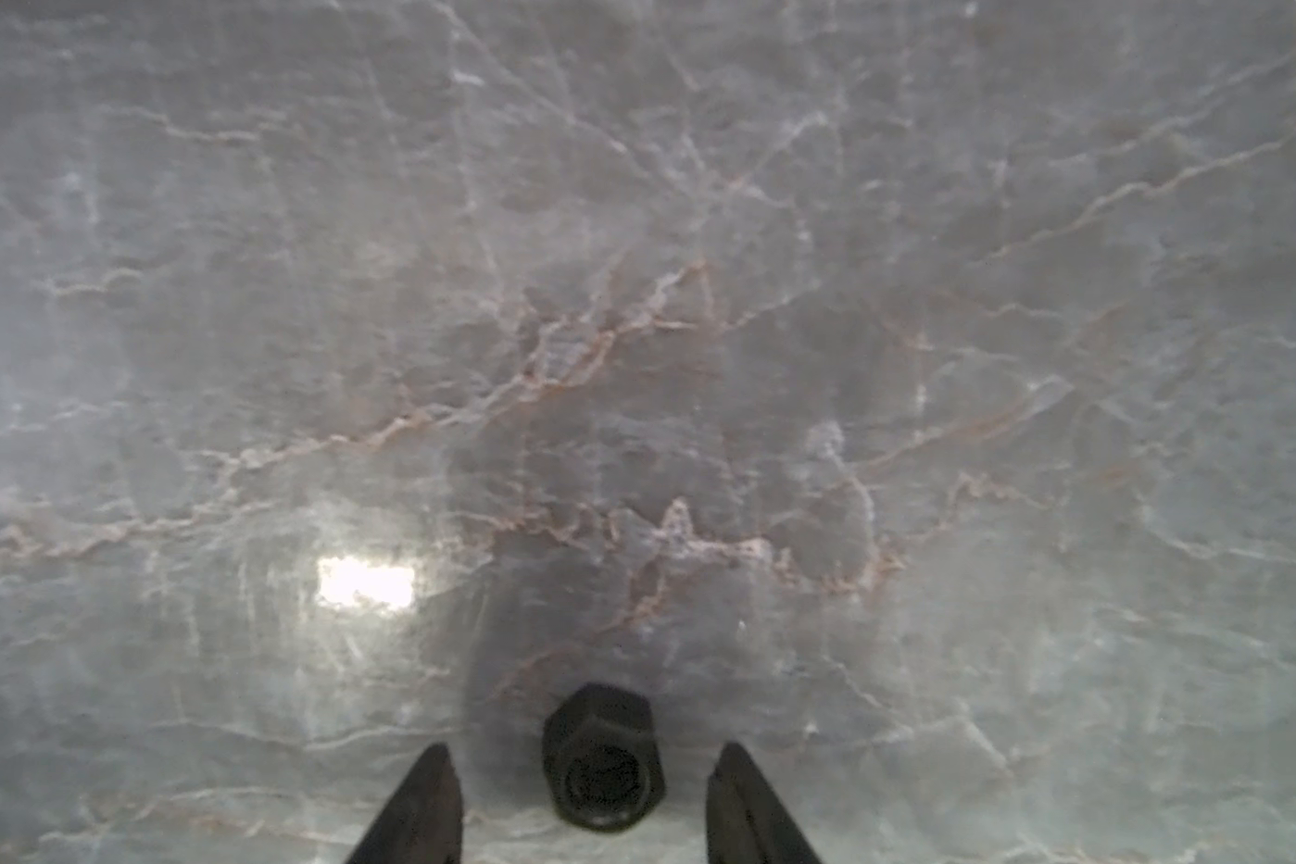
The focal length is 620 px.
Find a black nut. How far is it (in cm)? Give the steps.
Location: (602, 760)
Opposite edges: (545, 769), (656, 747)
Size in pixels = sqrt((656 - 545)^2 + (769 - 747)^2) = 113 px
Physical size ≈ 1.7 cm
Distance from the camera = focal length * physical size / size in pixels = 620 * 1.7 / 113 = 9.3 cm
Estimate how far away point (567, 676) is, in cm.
10.0
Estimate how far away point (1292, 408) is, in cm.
9.4
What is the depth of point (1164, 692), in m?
0.103
